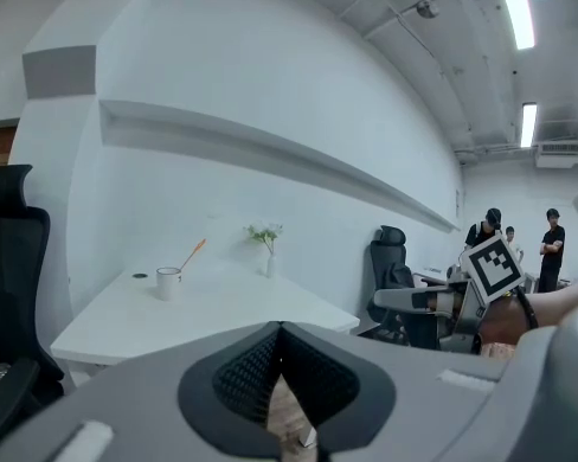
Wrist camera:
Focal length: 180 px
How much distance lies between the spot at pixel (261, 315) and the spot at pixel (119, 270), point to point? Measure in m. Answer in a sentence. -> Measured point to point, the spot at pixel (261, 315) and the spot at pixel (119, 270) are 0.700 m apart.
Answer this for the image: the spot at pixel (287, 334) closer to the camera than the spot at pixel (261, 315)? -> Yep
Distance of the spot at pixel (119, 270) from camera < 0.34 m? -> Nope
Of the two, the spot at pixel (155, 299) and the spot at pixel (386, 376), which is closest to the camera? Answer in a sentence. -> When the spot at pixel (155, 299) and the spot at pixel (386, 376) are compared by distance to the camera, the closer is the spot at pixel (386, 376).
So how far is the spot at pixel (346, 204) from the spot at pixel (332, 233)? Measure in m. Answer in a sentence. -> The distance of the spot at pixel (346, 204) from the spot at pixel (332, 233) is about 0.260 m.
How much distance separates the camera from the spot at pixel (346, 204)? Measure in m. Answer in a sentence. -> The depth at the spot at pixel (346, 204) is 1.301 m.
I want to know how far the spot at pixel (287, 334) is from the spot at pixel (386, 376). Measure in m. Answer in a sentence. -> The vector from the spot at pixel (287, 334) to the spot at pixel (386, 376) has a length of 0.057 m.
